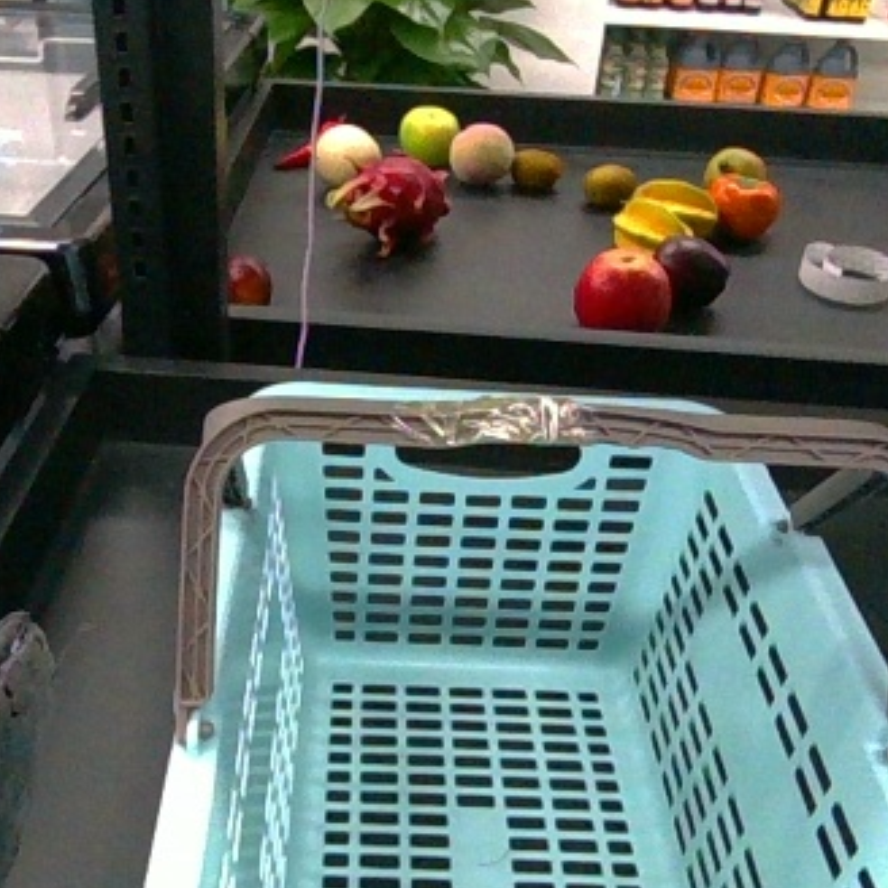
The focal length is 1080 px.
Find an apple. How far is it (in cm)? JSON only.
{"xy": [624, 285], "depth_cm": 107.7}
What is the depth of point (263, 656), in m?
0.532
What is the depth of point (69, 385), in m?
0.877
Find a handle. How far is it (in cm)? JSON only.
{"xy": [534, 420], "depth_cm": 38.9}
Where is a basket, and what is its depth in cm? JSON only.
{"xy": [545, 786], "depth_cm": 63.6}
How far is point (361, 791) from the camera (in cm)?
62.9
